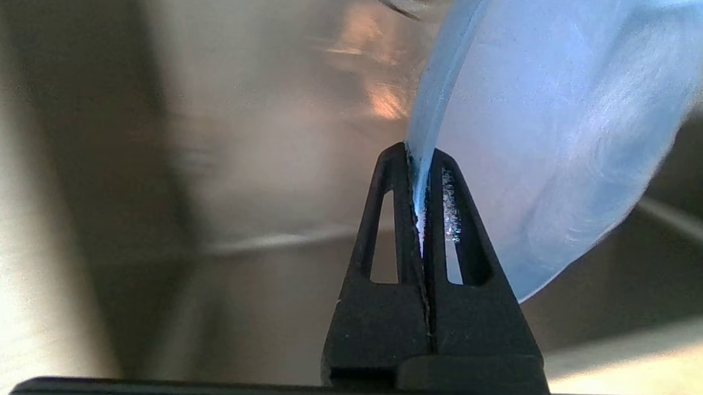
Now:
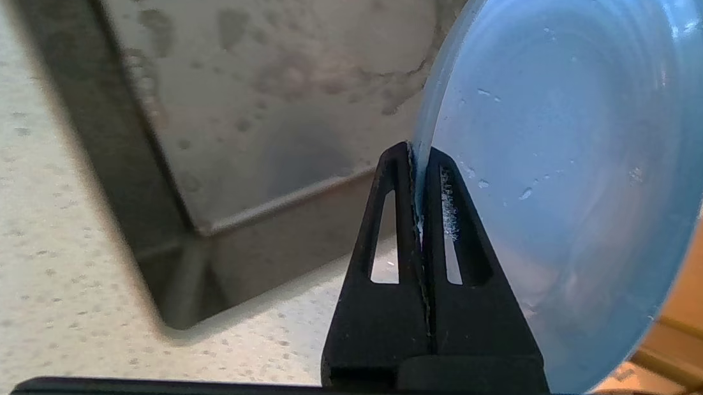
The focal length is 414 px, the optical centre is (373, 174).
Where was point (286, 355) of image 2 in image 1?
out of view
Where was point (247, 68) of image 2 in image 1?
[320, 94]
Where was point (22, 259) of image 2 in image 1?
[32, 366]
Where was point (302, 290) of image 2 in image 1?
out of view
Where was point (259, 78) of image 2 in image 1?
[330, 107]
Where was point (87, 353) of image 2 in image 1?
out of view
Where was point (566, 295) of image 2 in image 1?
out of view
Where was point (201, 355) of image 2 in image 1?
out of view
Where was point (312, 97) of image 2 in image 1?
[381, 138]
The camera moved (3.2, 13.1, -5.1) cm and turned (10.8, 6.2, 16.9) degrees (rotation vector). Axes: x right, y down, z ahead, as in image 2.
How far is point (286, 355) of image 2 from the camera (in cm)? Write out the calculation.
Match in image 1: out of view, so can't triangulate
Depth ~ 25.3 cm
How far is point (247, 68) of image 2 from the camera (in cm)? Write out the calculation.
Match in image 1: (320, 94)
Lens distortion: small
Without the rotation = (320, 94) rotated by (-10.8, -6.2, -16.9) degrees = (265, 197)
Disparity in y = 197 - 68 = 129 px
Pixels from centre = 197 - 174 = 23 px
Depth = (focal length * move down - pixels from centre * move ahead) / disparity = (414 * 13.1 - 23 * (-5.1)) / 129 = (5423.4 - (-117.3)) / 129 = 5540.7 / 129 = 43.0 cm
